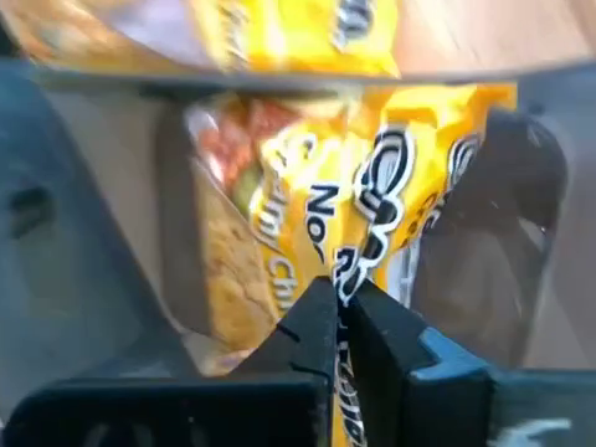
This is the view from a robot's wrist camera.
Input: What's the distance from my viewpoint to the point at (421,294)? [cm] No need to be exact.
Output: 16
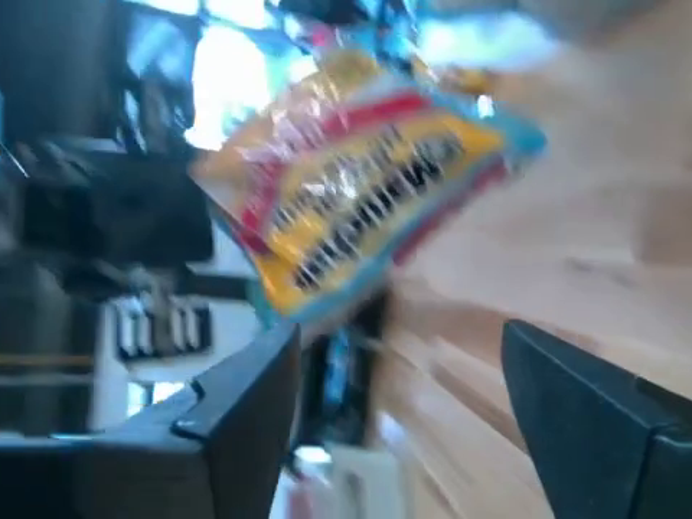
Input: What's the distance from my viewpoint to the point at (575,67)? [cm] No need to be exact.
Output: 31
